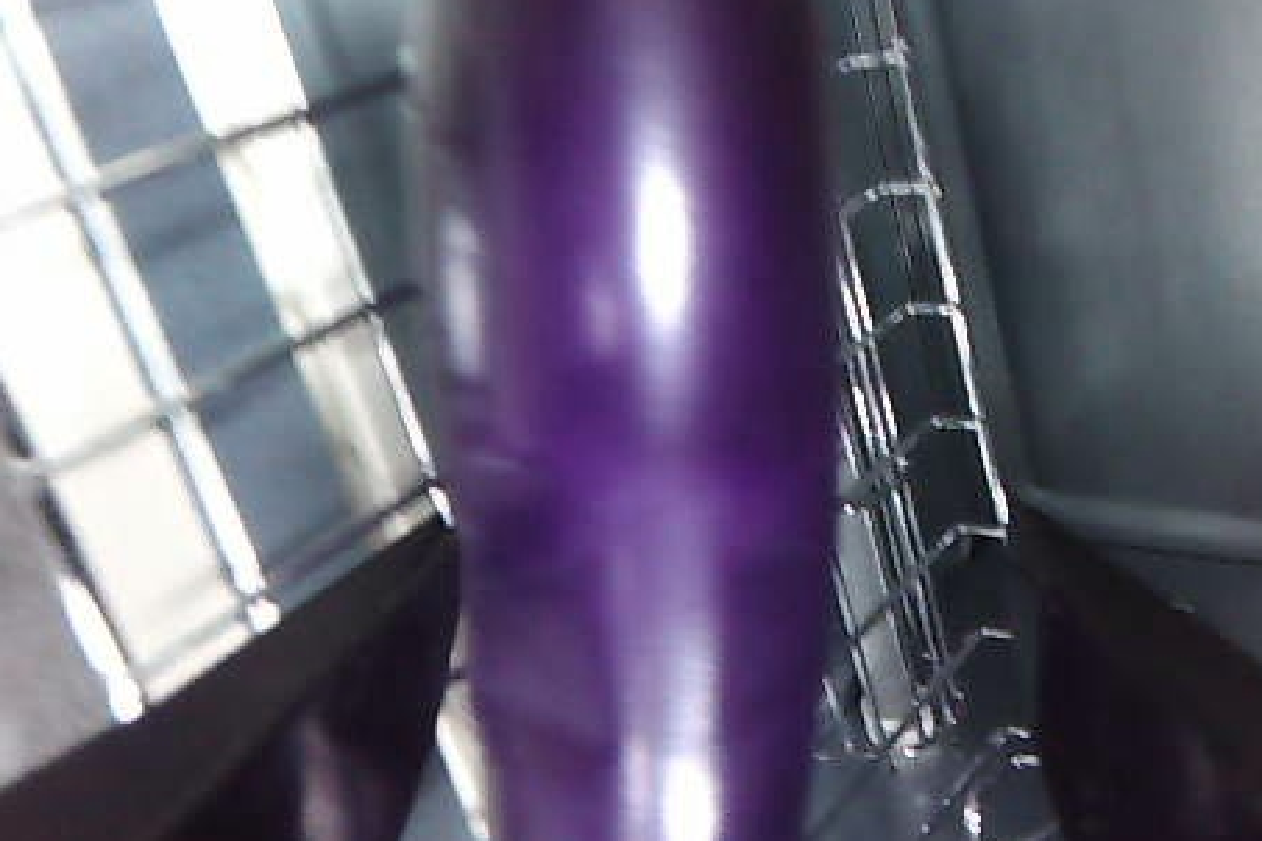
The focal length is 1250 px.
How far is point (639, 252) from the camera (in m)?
0.10
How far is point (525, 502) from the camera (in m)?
0.12
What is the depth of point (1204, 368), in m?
0.30
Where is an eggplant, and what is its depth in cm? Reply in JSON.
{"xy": [625, 68], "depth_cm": 10.2}
